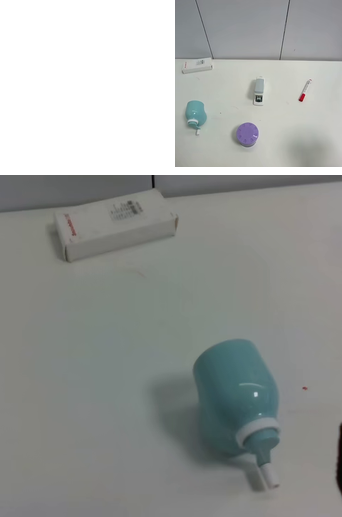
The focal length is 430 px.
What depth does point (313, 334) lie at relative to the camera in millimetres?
489

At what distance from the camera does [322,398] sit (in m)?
0.433

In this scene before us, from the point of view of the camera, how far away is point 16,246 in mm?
596

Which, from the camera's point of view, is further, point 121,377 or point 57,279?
point 57,279

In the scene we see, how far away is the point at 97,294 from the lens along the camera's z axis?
53.3cm

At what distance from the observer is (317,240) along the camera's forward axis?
23.73 inches

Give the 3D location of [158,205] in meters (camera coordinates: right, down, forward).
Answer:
(-0.017, -0.194, 0.602)

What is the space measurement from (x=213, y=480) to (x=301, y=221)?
41.8 centimetres

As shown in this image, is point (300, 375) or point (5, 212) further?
point (5, 212)

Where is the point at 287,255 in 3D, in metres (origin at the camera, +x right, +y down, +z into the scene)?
(0.156, -0.120, 0.582)

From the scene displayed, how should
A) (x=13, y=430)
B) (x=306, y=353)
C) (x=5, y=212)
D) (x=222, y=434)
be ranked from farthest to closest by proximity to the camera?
(x=5, y=212) > (x=306, y=353) > (x=13, y=430) > (x=222, y=434)

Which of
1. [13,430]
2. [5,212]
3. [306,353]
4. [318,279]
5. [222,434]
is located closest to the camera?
[222,434]

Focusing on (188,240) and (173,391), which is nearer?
(173,391)

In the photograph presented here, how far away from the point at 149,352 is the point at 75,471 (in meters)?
0.151

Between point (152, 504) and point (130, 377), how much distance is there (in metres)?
0.135

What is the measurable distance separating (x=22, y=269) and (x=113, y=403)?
0.250 meters

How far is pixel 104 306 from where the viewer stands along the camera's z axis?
1.704ft

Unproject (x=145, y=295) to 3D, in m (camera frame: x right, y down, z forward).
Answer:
(-0.031, -0.062, 0.532)

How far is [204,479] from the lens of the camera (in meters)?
0.376

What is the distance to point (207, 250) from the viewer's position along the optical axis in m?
0.593

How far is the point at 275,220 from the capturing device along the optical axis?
0.636 m

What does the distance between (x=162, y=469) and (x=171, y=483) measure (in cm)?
1.5

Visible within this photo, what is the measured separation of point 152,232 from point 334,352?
0.285 m
